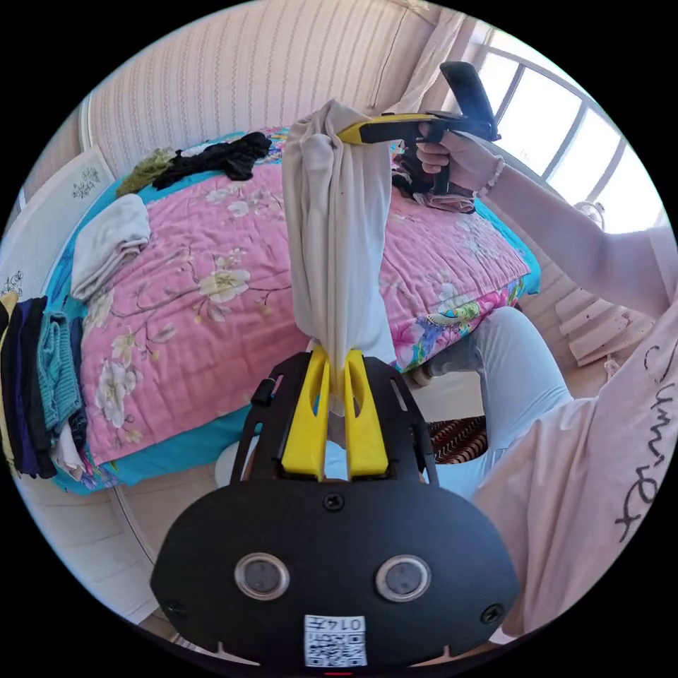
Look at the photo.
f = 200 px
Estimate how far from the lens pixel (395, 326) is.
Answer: roughly 386 mm
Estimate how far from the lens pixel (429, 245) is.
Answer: roughly 521 mm
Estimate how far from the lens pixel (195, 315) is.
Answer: roughly 320 mm
